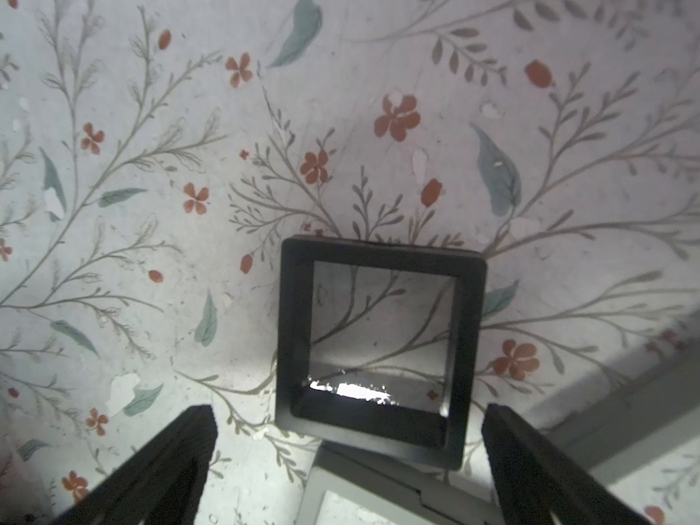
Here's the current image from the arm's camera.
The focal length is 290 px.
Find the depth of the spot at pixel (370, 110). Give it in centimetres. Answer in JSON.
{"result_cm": 11.2}
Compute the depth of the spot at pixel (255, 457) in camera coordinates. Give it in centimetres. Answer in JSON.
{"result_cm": 14.4}
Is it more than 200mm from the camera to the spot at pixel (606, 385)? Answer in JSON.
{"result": false}
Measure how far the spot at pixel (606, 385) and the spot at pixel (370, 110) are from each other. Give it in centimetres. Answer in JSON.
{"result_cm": 12.9}
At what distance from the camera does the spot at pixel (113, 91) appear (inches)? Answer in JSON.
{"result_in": 5.3}
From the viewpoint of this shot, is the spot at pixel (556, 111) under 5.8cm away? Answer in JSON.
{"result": false}
